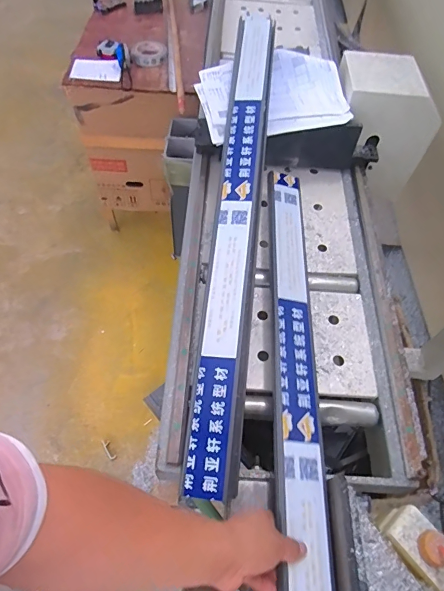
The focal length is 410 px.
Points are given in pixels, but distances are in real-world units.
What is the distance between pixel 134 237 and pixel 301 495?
147.7 centimetres

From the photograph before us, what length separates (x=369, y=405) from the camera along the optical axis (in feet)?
2.173

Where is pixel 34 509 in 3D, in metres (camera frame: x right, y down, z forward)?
(-0.142, 0.162, 0.309)

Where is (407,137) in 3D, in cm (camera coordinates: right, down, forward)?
(41.9, -35.6, 92.1)

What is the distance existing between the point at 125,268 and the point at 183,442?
4.127ft

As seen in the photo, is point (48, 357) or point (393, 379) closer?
point (393, 379)

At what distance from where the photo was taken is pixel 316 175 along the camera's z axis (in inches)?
37.60

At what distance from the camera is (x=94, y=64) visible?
1289 mm

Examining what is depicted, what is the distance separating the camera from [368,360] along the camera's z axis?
702mm

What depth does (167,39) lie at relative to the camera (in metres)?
1.372

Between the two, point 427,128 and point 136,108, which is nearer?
point 427,128

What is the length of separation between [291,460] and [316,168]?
66.7cm

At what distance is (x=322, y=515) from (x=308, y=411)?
0.450ft

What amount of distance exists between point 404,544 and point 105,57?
57.96 inches

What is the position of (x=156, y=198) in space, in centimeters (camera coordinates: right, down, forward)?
(-26.7, -39.7, 167.1)

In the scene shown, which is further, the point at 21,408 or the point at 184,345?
the point at 21,408

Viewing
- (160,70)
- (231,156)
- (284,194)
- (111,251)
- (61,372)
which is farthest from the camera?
(111,251)

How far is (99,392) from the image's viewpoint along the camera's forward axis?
1438 millimetres

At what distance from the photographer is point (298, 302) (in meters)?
0.705

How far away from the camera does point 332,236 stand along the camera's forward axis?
0.850 metres

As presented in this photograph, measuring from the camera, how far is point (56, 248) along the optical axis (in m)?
1.780

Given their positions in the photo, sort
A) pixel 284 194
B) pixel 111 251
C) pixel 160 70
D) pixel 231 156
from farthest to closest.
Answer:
pixel 111 251 → pixel 160 70 → pixel 284 194 → pixel 231 156

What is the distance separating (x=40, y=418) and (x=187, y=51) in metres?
1.338
